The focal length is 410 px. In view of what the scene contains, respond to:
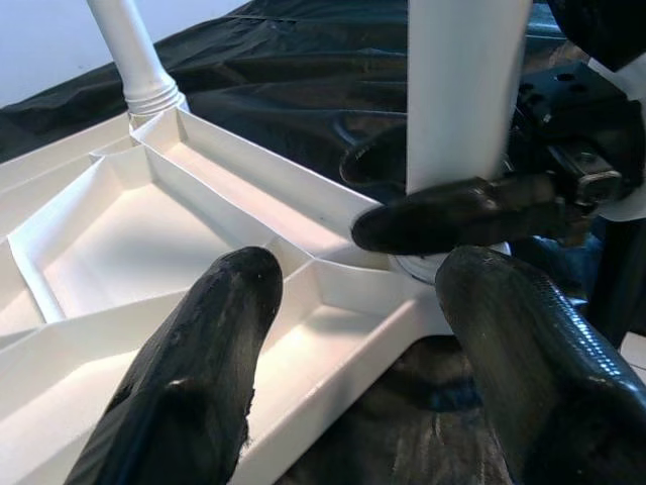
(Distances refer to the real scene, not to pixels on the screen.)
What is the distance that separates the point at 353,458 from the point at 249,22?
0.651 meters

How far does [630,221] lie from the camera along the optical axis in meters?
0.159

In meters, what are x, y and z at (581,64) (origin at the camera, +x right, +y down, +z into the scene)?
(0.094, -0.067, 0.153)

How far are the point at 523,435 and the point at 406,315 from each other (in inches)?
3.78

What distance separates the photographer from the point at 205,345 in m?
0.064

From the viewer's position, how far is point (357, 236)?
15.3cm

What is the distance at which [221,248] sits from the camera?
8.91 inches

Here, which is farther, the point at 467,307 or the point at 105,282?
the point at 105,282

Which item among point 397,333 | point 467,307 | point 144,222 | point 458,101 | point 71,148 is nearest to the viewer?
point 467,307

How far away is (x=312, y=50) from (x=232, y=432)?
479mm

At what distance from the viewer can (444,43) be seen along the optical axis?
122mm

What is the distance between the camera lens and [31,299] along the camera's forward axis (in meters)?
0.213

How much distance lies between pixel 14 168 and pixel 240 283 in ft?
1.020

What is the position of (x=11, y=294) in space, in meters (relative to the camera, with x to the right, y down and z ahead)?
(-0.166, 0.027, 0.214)

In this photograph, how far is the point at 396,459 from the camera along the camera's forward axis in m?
0.149

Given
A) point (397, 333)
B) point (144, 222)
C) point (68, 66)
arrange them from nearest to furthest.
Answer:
point (397, 333) < point (144, 222) < point (68, 66)

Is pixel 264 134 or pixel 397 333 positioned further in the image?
pixel 264 134

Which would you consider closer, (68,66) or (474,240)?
(474,240)

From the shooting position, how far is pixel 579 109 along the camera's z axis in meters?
0.134

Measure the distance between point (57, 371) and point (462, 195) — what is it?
0.179 meters

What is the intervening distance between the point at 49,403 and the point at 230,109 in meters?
0.283

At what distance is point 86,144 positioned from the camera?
32.1cm

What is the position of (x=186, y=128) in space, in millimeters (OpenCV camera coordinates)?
(-113, -90, 325)
